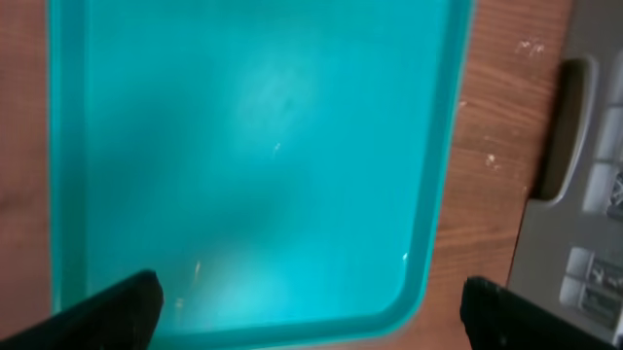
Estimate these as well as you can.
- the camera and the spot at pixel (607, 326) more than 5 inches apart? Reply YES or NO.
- YES
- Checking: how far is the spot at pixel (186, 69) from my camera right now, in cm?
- approximately 22.3 centimeters
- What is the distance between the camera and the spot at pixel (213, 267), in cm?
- approximately 25.5 centimeters
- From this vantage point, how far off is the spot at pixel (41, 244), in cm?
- approximately 21.5 centimeters
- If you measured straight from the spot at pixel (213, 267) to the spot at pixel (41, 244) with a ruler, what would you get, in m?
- approximately 0.117 meters
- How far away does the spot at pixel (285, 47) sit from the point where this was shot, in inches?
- approximately 9.5 inches
